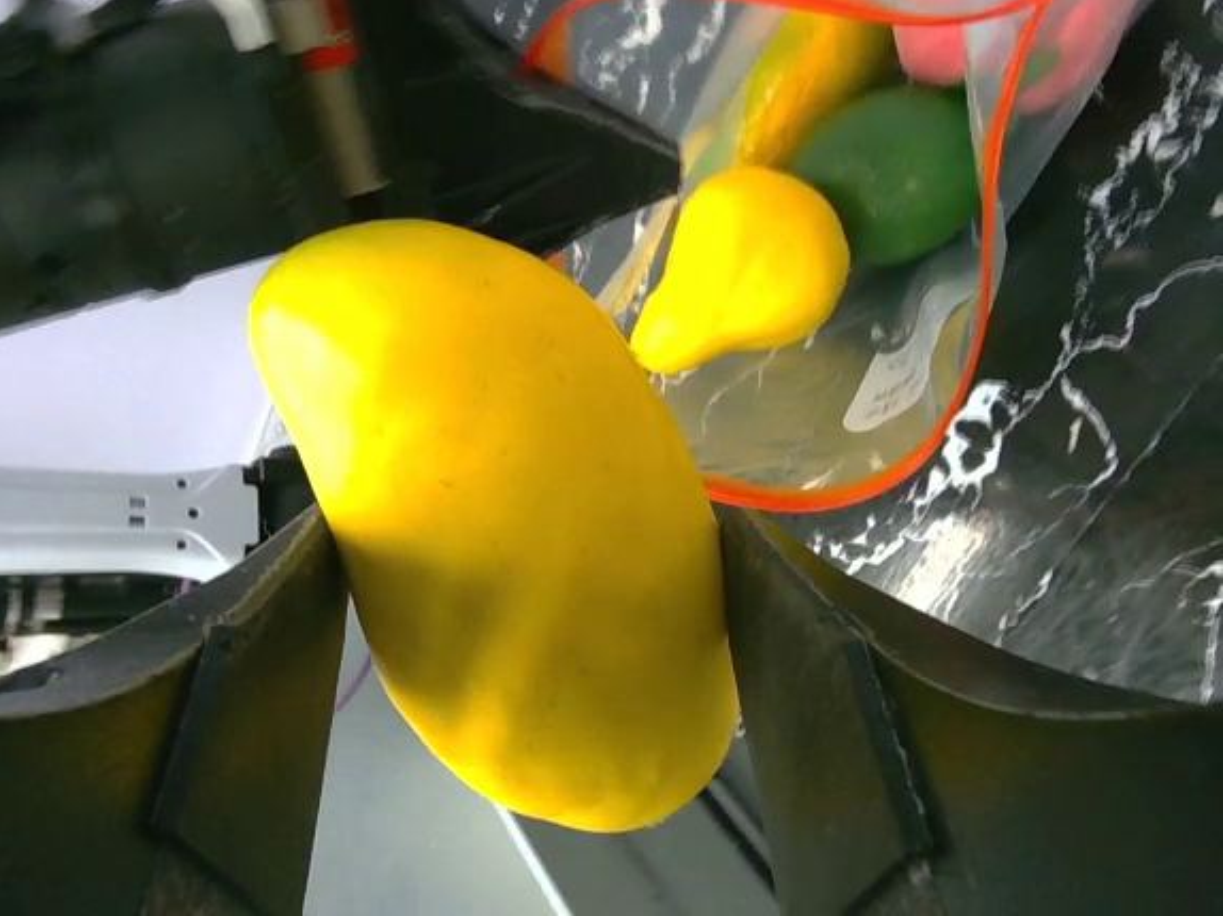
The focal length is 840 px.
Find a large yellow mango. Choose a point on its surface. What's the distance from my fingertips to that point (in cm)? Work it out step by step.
Where the fingertips would meet: pixel (539, 522), depth ≈ 14.9 cm
Large yellow mango: pixel (506, 480), depth ≈ 11.4 cm
Forward = object depth - fingertip depth = 11.4 - 14.9 = -3.5 cm
Right of the fingertips ≈ -0.4 cm
Down from the fingertips ≈ -1.0 cm
Total distance = √(forward² + right² + down²) = √((-3.5)² + (-0.4)² + (-1.0)²) = 3.7 cm
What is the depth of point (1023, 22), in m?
0.297
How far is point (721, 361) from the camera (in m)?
0.432
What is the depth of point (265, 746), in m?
0.094
